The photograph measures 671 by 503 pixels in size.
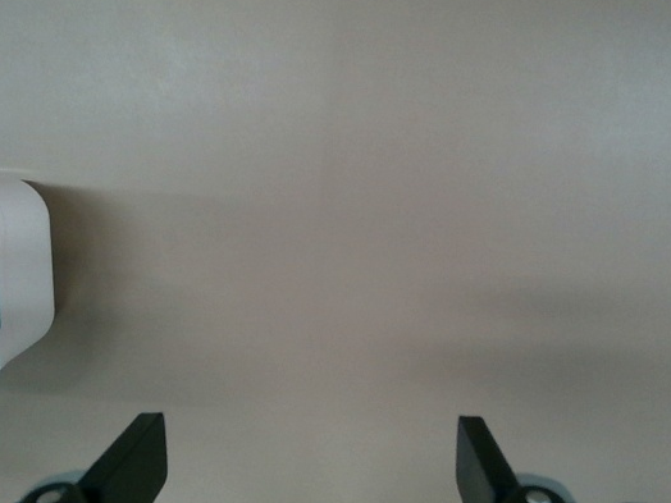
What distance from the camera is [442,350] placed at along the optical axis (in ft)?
1.909

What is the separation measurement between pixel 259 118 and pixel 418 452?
1.444ft

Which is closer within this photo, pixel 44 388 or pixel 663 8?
pixel 663 8

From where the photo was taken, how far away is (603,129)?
0.526 metres

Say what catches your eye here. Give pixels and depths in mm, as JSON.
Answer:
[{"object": "pale pink box", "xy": [9, 273], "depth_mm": 482}]

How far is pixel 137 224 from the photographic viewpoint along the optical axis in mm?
573

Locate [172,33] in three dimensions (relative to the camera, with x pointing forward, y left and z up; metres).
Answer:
(0.532, 0.175, 0.234)

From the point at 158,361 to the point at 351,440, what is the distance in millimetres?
255

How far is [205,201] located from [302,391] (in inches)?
9.93

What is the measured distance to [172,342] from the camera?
0.599 meters

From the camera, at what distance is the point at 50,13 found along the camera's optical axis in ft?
1.755

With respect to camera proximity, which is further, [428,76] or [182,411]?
[182,411]

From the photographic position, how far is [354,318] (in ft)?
1.905

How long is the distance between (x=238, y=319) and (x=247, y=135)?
21.3 centimetres

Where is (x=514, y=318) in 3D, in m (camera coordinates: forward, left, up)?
(0.570, -0.208, -0.078)

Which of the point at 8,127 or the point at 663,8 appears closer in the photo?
the point at 663,8

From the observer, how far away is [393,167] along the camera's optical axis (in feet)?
1.791

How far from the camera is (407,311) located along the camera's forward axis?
1.890ft
